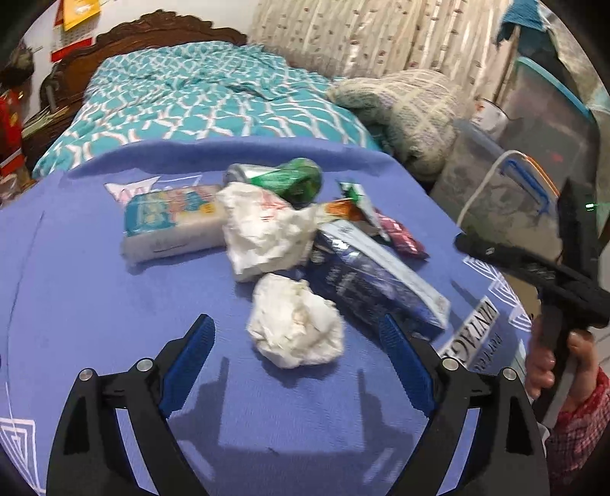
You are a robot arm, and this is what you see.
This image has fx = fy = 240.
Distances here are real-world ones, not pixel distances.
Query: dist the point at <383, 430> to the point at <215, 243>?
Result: 20.6 cm
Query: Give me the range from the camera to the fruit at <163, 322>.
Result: This photo doesn't show any fruit.
